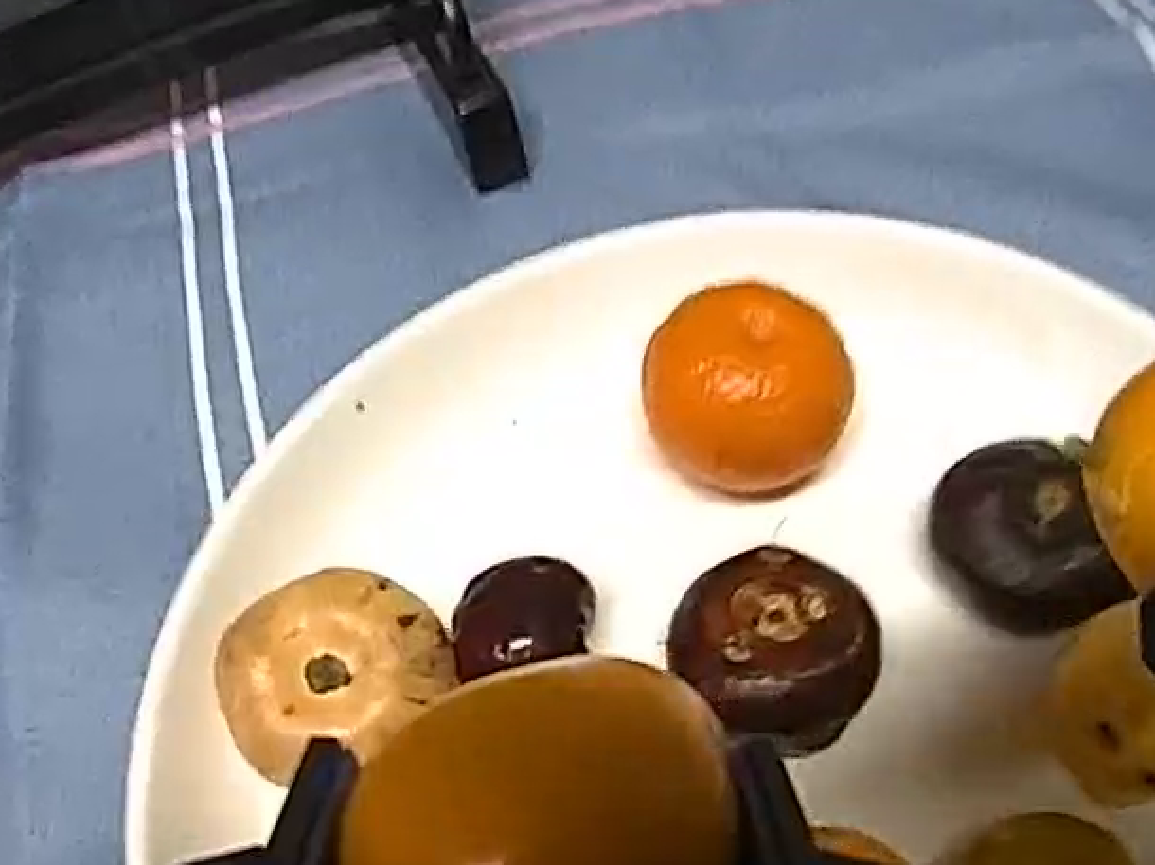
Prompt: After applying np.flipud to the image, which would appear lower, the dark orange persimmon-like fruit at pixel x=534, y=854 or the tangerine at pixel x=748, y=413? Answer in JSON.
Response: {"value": "the tangerine"}

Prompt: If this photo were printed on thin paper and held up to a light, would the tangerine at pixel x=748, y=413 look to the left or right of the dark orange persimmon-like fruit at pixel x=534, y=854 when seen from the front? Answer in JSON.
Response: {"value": "right"}

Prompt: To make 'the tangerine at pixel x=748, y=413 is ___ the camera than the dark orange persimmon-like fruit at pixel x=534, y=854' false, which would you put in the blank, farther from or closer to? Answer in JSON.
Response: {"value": "closer to"}

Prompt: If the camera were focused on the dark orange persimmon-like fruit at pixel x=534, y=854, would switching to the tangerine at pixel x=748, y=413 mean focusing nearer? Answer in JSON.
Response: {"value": "no"}

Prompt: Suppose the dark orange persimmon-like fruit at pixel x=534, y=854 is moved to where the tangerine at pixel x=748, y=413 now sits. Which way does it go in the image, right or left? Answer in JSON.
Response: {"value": "right"}

